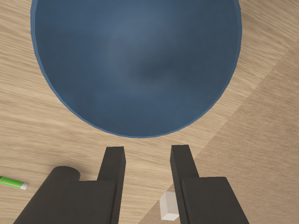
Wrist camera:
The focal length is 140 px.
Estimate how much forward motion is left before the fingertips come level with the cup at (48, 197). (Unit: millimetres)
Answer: 49 millimetres.
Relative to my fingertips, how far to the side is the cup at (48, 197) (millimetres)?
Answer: 160 millimetres to the left or so.
